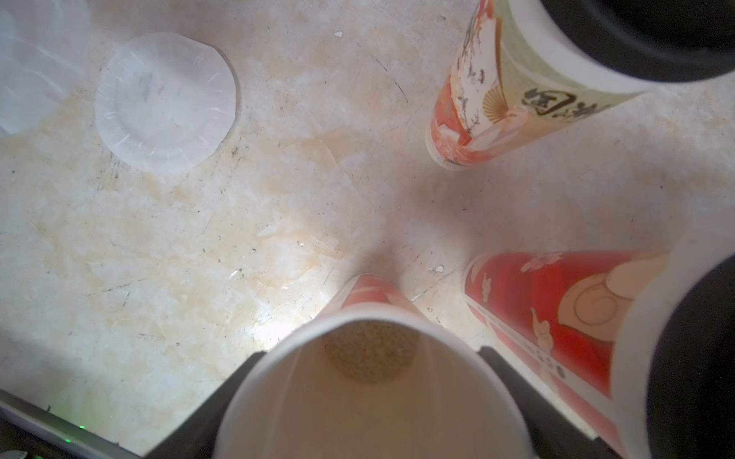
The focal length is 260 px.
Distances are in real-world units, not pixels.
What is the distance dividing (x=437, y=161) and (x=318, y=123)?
114 millimetres

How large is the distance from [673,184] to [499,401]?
0.325 metres

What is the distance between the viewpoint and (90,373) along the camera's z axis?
21.6cm

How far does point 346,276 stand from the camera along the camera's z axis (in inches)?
9.08

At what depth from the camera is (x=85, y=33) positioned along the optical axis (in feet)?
0.746

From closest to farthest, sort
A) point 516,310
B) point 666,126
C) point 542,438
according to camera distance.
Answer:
point 542,438 → point 516,310 → point 666,126

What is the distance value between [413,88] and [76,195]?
1.016 feet

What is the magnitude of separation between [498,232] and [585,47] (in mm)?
183

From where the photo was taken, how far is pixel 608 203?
24.5 centimetres

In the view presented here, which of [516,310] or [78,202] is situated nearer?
[516,310]

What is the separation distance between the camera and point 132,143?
219 mm

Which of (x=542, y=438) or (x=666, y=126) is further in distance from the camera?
(x=666, y=126)

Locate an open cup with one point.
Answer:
(370, 409)

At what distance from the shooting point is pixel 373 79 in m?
0.238

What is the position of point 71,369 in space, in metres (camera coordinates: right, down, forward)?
(-0.251, 0.113, 0.216)

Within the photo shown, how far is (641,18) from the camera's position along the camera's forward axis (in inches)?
2.56

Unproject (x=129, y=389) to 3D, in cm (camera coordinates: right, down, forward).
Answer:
(-20.5, 13.0, 21.7)

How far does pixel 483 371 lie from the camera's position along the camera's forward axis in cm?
6.6
